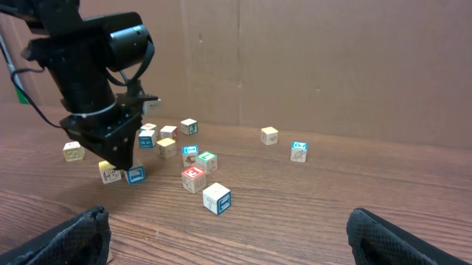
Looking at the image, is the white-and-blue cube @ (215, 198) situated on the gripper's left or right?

Left

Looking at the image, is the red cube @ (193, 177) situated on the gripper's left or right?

Left

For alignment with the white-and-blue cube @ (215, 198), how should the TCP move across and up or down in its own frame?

Left by 2.7 centimeters and down by 15.9 centimeters

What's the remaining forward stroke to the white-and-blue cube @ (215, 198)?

Around 20.0 centimeters

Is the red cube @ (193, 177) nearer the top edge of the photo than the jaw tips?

Yes

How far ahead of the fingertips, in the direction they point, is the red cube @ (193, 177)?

Around 25.2 centimeters

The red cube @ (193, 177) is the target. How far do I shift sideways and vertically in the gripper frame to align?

Left by 6.7 centimeters and down by 15.9 centimeters

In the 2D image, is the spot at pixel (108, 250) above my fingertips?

No

